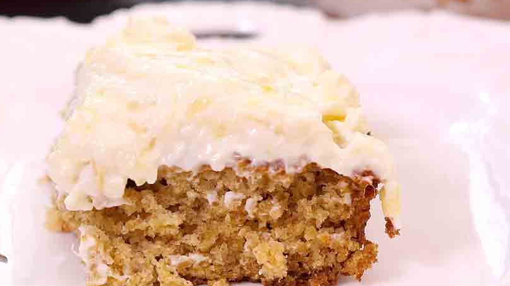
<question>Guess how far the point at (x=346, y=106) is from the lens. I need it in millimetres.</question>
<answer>388 millimetres</answer>
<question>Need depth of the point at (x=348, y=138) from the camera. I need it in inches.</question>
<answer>14.9 inches</answer>
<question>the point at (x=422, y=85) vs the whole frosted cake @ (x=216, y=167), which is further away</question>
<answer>the point at (x=422, y=85)</answer>
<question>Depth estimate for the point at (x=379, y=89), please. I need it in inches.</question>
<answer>17.7 inches</answer>
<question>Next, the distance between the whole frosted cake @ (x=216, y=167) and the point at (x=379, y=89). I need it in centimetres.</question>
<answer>8.6 centimetres</answer>
